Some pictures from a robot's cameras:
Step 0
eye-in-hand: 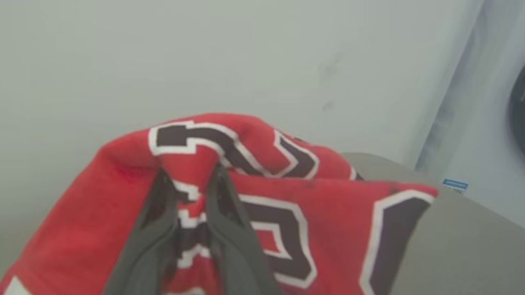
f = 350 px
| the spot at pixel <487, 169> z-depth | 1029 mm. |
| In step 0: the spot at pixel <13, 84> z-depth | 423 mm. |
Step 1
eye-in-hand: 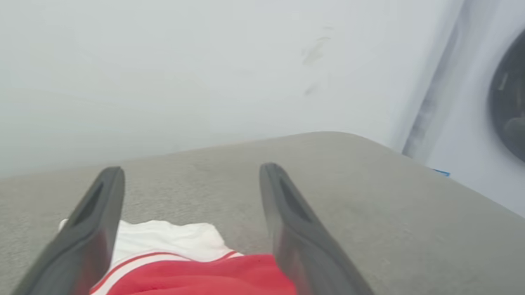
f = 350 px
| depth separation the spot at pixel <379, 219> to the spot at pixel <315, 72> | 430 mm. |
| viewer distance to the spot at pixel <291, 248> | 81 mm. |
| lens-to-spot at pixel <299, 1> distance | 731 mm. |
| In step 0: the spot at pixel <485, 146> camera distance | 1005 mm. |
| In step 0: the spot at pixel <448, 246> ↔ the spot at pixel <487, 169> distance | 701 mm. |
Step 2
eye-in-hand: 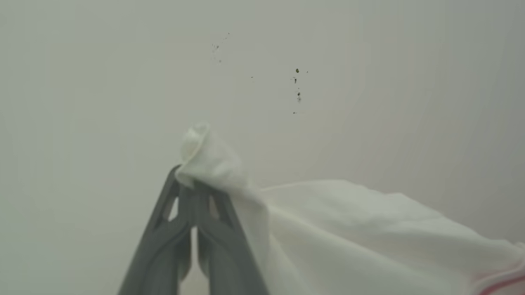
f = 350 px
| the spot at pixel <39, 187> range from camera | 343 mm. |
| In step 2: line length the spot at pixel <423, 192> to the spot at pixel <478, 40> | 196 mm. |
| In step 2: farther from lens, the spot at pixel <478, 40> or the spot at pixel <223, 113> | The spot at pixel <478, 40>. |
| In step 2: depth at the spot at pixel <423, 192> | 436 mm. |
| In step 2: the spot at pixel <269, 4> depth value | 404 mm. |
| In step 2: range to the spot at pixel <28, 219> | 340 mm. |
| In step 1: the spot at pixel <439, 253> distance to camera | 381 mm. |
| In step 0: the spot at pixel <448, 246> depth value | 449 mm. |
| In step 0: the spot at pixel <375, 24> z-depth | 765 mm. |
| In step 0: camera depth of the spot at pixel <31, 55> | 423 mm. |
